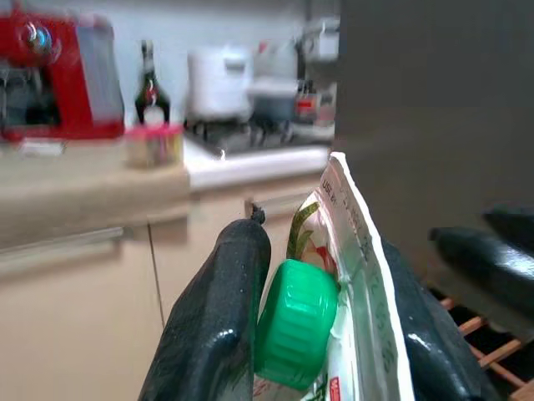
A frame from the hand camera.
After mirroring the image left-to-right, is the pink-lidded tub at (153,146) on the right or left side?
Right.
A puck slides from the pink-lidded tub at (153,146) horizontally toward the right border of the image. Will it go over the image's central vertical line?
Yes.
